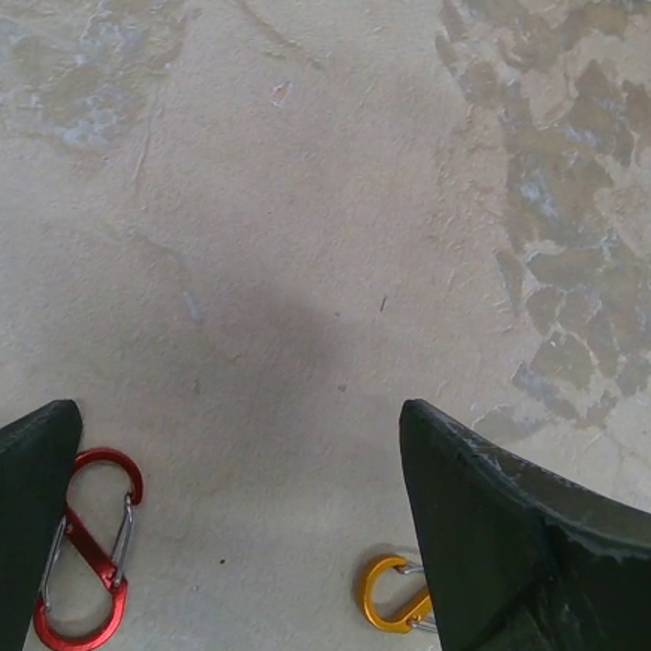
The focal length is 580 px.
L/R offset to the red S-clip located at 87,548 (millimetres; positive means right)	-40
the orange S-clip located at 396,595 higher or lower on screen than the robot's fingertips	lower
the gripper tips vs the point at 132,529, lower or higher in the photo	higher
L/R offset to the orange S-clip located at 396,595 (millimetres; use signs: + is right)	+48
